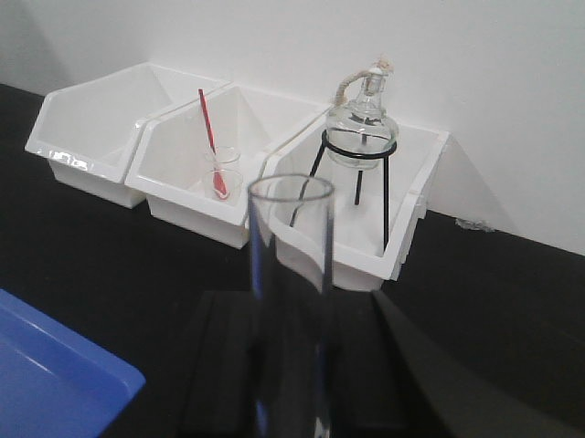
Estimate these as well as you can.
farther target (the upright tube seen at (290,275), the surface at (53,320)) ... The surface at (53,320).
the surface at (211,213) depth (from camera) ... 47.7 cm.
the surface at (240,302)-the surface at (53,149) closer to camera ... The surface at (240,302).
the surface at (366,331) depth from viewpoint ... 9.5 cm.
